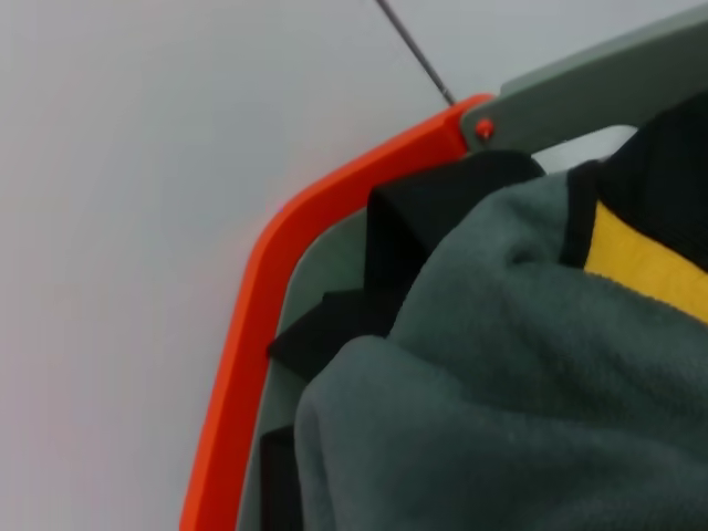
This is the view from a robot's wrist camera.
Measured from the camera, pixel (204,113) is 32.1cm away.
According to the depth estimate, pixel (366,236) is 34.2cm from the camera.
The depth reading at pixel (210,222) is 32.4cm.
